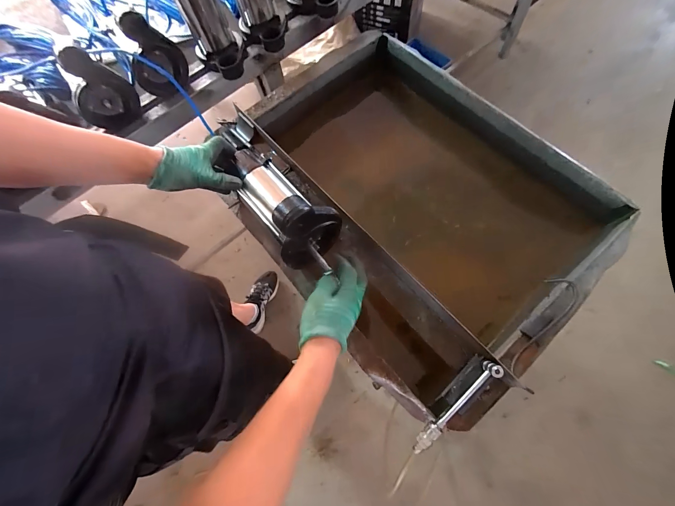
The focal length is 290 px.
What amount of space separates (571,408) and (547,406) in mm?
76

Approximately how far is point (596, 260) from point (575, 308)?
10.4cm

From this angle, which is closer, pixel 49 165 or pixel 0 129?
pixel 0 129

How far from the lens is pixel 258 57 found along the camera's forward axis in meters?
0.764

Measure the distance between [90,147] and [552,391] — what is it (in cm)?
144.3

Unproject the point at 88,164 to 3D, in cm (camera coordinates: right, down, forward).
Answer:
(-32.6, -11.5, 37.9)

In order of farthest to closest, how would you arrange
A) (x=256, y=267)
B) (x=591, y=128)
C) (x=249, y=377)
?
(x=591, y=128)
(x=256, y=267)
(x=249, y=377)

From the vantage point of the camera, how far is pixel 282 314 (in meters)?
1.287

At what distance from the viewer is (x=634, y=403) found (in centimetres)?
113.6

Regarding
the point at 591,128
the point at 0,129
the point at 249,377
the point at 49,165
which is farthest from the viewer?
the point at 591,128

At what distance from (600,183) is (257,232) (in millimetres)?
693

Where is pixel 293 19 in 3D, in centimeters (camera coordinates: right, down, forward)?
(-11.9, -63.0, 77.9)

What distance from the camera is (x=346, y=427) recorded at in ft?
3.810

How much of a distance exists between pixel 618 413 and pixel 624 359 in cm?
21.2

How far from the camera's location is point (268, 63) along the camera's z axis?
2.569 ft

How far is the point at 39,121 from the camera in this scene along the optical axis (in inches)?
13.20

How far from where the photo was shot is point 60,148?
351 mm

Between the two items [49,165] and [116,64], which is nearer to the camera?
[49,165]

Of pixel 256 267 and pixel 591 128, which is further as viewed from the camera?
pixel 591 128

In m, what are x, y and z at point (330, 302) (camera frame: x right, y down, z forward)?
(-0.009, 0.066, 0.388)

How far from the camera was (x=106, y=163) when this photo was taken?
0.393m

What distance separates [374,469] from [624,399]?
1.015 meters

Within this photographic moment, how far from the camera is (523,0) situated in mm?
1501
